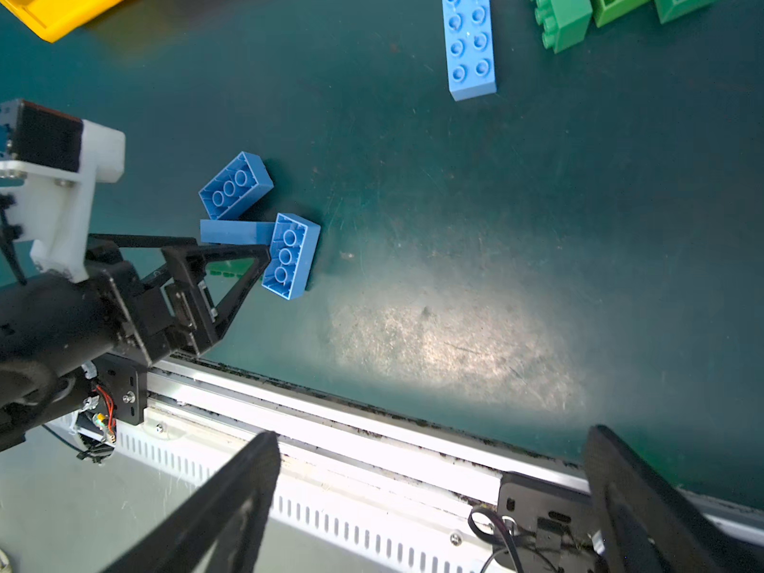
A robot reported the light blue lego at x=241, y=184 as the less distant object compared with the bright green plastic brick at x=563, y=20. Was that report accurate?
no
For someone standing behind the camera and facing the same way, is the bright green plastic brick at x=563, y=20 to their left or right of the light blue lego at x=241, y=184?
right
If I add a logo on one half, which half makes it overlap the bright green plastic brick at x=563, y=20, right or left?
right
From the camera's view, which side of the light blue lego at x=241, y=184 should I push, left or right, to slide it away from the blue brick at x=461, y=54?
right
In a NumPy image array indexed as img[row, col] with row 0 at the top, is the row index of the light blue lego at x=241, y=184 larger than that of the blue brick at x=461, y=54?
yes
